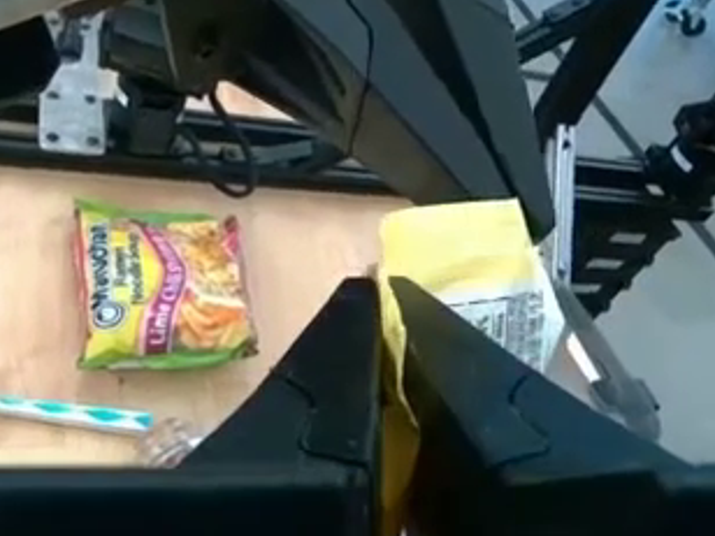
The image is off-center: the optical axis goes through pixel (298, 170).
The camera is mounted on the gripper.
Q1. in camera coordinates (x right, y down, z forward), what is the position of the packet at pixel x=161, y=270? use inches.
A1. -3.6, 2.6, 19.8

Q2. Relative to the camera, where is the blue-and-white handle? Axes are x right, y down, z forward; units are inches.
A2. -4.5, 5.8, 17.4

